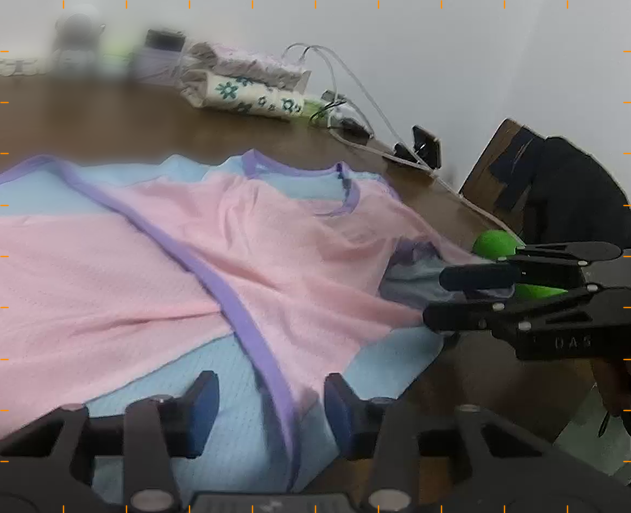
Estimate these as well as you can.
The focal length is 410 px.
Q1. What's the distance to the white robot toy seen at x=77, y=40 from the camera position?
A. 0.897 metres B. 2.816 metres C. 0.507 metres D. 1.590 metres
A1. C. 0.507 metres

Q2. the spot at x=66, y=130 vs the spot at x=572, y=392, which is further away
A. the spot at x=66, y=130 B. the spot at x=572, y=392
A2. A. the spot at x=66, y=130

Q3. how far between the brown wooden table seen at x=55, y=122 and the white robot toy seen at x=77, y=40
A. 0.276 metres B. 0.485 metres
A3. A. 0.276 metres

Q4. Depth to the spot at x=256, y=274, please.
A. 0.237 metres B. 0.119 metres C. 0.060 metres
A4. A. 0.237 metres

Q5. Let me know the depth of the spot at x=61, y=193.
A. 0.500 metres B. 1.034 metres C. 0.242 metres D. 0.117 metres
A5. C. 0.242 metres

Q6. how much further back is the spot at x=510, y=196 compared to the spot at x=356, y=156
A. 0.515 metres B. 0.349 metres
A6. B. 0.349 metres

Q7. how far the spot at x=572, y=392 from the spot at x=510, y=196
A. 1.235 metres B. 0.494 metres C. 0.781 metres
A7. C. 0.781 metres

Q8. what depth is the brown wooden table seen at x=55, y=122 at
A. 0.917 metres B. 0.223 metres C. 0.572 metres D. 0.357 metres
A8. D. 0.357 metres

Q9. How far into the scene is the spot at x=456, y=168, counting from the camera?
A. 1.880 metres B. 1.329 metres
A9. B. 1.329 metres

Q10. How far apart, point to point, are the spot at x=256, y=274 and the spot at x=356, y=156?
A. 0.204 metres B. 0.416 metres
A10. B. 0.416 metres

